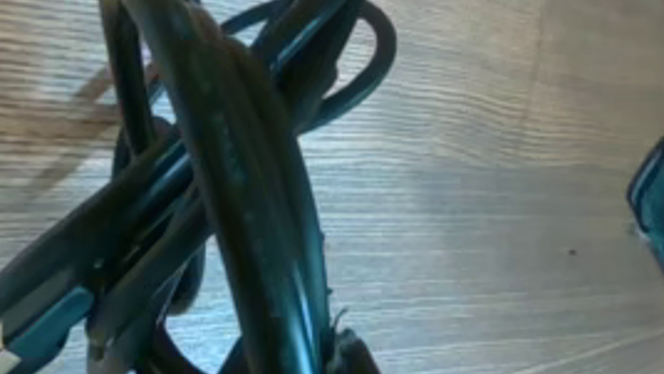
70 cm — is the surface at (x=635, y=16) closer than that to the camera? Yes.
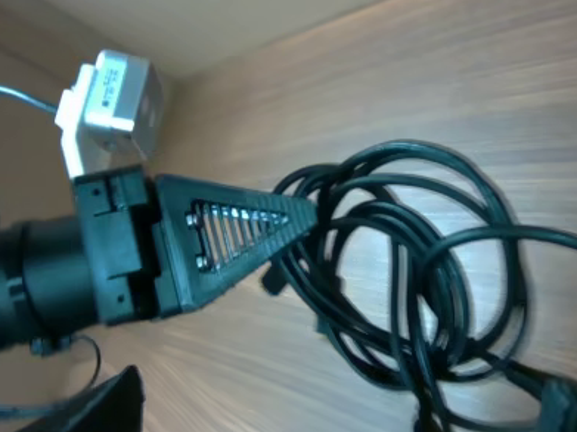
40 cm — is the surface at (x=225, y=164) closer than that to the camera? No.
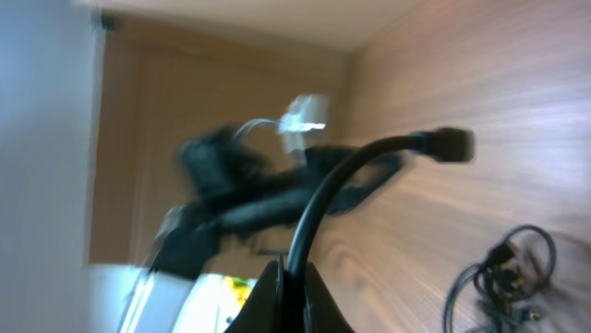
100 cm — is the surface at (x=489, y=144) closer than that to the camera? Yes.
